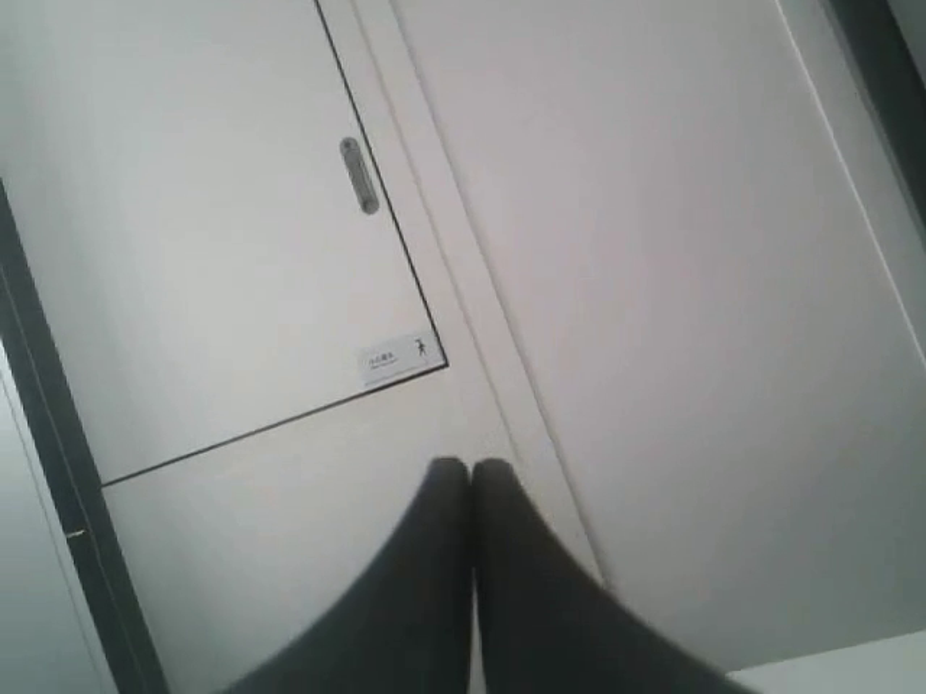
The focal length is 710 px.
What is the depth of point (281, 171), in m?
1.171
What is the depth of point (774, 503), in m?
1.006
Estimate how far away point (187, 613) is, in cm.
135.6
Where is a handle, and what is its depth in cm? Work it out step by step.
Position in the image: (352, 152)
Endpoints: (346, 137), (371, 212)
Span in the image = sqrt((371 - 346)^2 + (212 - 137)^2) = 79 px
True span: about 12.5 cm
Distance = focal length * true span / span in the image = 710 * 12.5 / 79 = 112.3 cm
